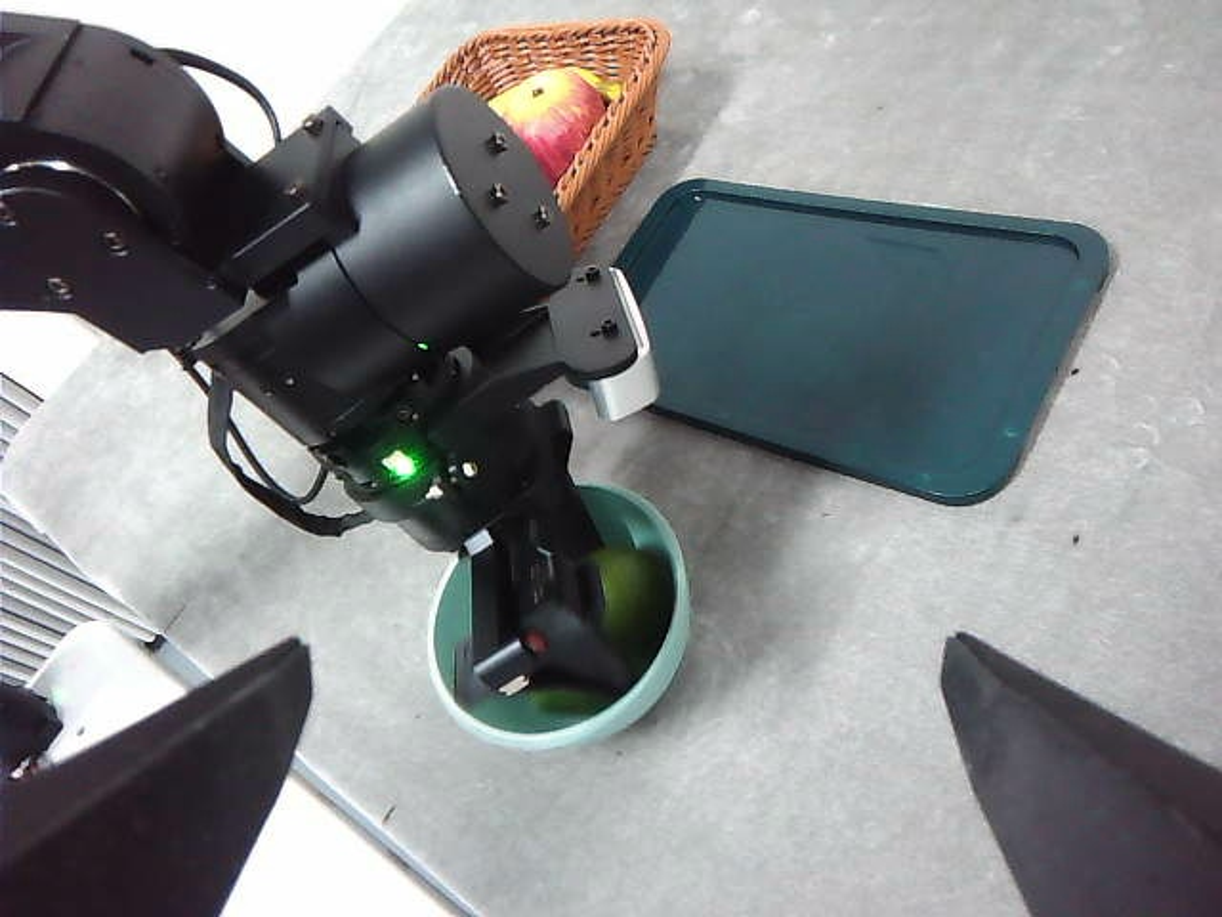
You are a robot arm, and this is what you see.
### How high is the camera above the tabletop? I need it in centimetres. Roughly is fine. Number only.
36

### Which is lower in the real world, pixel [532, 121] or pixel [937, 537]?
pixel [937, 537]

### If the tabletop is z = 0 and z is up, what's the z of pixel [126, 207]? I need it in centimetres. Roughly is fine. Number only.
27

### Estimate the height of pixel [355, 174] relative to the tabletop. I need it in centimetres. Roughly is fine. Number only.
24

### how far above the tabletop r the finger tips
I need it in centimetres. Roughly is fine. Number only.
25

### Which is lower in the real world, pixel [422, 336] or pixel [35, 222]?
pixel [422, 336]

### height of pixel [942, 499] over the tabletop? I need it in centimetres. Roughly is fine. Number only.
0

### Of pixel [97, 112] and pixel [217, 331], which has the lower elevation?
pixel [217, 331]

